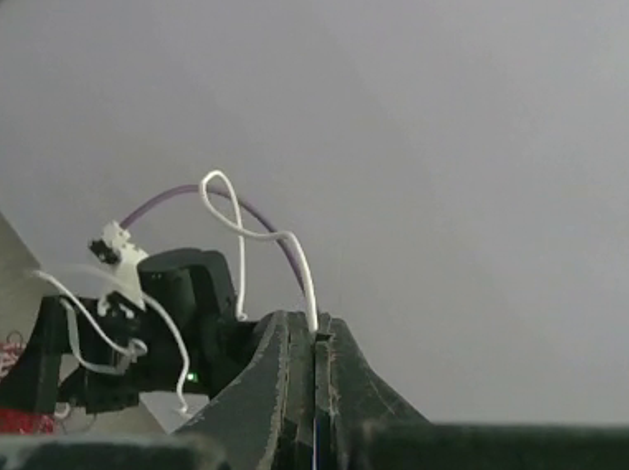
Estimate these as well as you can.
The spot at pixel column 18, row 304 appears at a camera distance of 82.5 centimeters.
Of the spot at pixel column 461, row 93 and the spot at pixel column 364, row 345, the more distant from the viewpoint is the spot at pixel column 364, row 345.
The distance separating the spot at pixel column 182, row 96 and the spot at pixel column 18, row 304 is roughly 33.6 centimeters.
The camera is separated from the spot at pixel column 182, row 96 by 82.8 centimeters.
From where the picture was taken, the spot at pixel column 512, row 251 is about 77.8 centimeters away.
